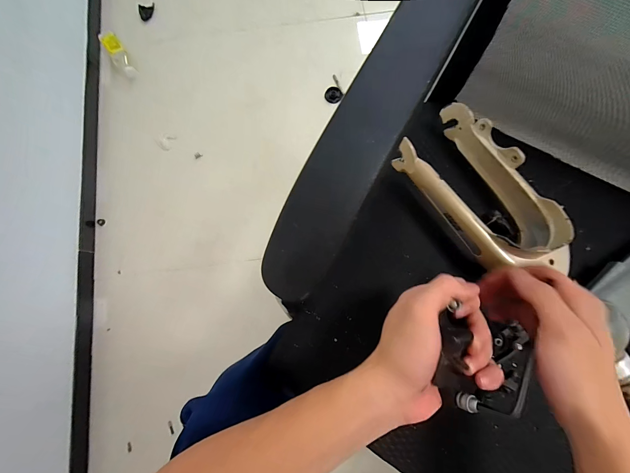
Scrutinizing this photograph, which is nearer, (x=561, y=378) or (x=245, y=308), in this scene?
(x=561, y=378)

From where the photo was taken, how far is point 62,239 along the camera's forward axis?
71.8cm

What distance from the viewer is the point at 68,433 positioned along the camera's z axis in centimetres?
66.0

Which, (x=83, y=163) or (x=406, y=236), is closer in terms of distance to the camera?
(x=406, y=236)

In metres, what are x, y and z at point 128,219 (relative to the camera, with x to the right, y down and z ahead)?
(-0.562, -0.052, 0.855)

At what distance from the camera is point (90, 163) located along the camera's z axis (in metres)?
0.87

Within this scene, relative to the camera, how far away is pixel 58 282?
27.12 inches

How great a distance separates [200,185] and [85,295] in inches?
17.38

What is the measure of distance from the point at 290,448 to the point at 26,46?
1006 mm

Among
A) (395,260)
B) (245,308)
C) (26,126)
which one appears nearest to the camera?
(395,260)

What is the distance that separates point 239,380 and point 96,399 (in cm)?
72.5

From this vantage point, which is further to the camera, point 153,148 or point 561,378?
point 153,148

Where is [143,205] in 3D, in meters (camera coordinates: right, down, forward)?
(-0.519, -0.095, 0.860)

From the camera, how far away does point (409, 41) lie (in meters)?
0.17

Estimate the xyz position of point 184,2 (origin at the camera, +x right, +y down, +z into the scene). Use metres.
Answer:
(-0.437, -0.785, 0.950)

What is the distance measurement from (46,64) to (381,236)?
3.114 feet

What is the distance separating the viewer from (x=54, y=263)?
0.69 meters

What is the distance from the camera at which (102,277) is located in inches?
32.10

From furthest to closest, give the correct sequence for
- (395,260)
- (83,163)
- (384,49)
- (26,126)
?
(83,163), (26,126), (395,260), (384,49)

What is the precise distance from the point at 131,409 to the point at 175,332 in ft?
0.75

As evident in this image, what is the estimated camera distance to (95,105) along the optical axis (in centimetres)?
88.9

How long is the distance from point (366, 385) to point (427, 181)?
0.746 feet

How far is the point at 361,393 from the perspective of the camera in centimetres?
20.3
